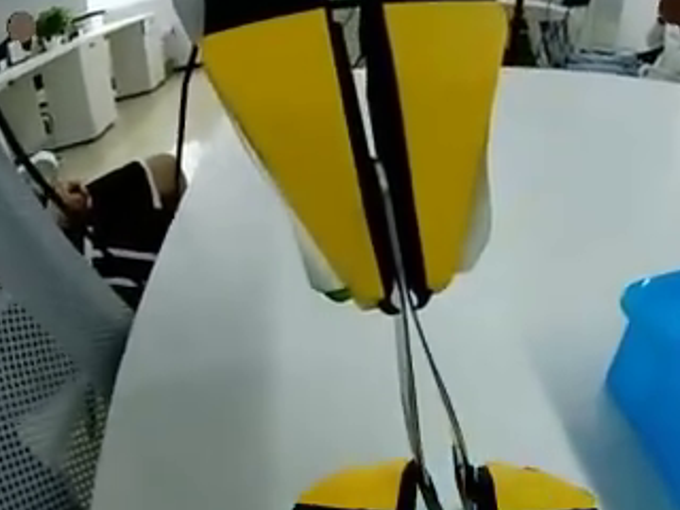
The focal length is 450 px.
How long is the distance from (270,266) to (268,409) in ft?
0.32

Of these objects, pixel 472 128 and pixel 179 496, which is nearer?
pixel 472 128

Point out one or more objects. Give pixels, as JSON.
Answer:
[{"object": "held tweezers", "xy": [426, 381]}]

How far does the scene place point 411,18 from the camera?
6.4 cm

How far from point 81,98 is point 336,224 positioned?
3.39 meters

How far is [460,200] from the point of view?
6.3cm

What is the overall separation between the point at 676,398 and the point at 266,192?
0.29 meters

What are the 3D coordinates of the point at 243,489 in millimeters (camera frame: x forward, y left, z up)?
(150, 41, -86)

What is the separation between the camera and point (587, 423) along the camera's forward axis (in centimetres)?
15.2

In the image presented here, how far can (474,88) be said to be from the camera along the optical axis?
2.47 inches

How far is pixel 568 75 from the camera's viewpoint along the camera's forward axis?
23.42 inches

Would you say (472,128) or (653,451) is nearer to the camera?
(472,128)

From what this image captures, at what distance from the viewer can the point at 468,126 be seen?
0.06m

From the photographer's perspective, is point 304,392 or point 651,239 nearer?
point 304,392

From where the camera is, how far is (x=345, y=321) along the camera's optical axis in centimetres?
21.7

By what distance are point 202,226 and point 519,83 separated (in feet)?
1.51

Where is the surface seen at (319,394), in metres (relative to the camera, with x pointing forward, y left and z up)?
(0.184, 0.010, -0.058)

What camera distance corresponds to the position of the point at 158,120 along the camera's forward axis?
9.612 ft
